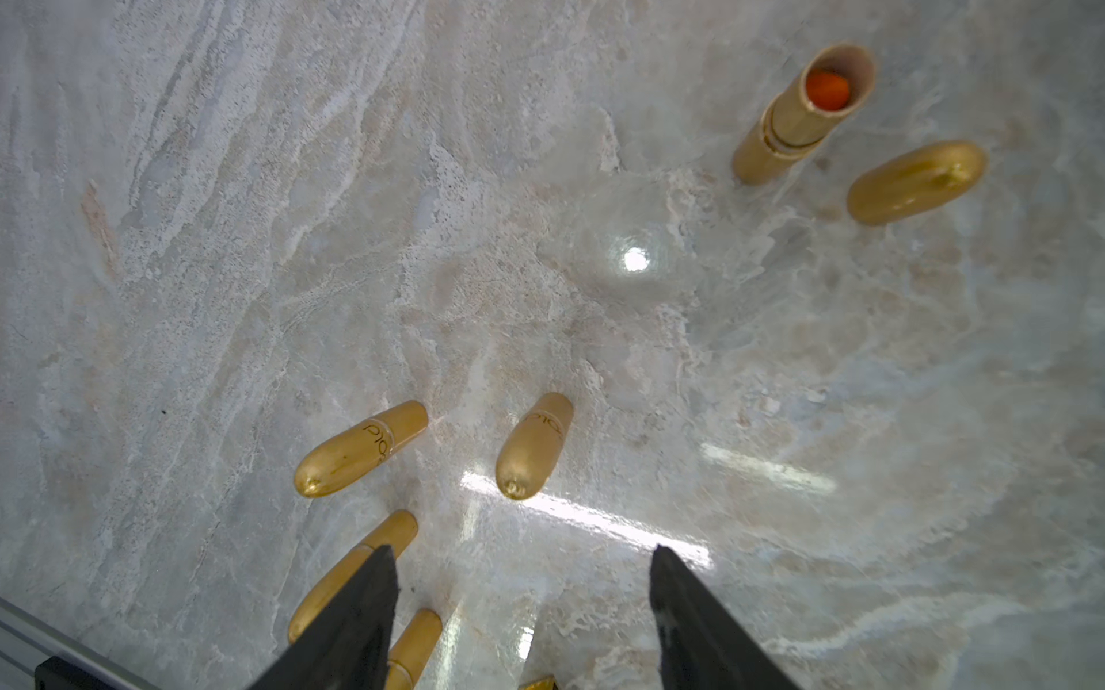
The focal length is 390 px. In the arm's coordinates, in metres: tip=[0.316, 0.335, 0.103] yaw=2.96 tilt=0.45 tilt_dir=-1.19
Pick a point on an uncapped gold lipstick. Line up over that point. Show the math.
Uncapped gold lipstick: at (801, 114)
Where the gripper would land: (579, 442)
Gap right in the image: about 0.065 m
Gap up in the image: about 0.109 m
Image right, in the arm's axes = (cos(yaw), sin(yaw)) = (cos(2.96), sin(2.96)) = (-0.984, 0.181)
Image up, in the arm's axes = (-sin(yaw), cos(yaw)) = (-0.181, -0.984)
Move = gap right * image right + gap up * image up = 0.065 * (-0.984, 0.181) + 0.109 * (-0.181, -0.984) = (-0.084, -0.095) m
New position = tip + move = (0.316, 0.335) + (-0.084, -0.095) = (0.232, 0.240) m
Distance to move = sqrt((-0.084)^2 + (-0.095)^2) = 0.127 m
Lined up before the move (within 0.02 m)? 0.127 >= 0.02, so no
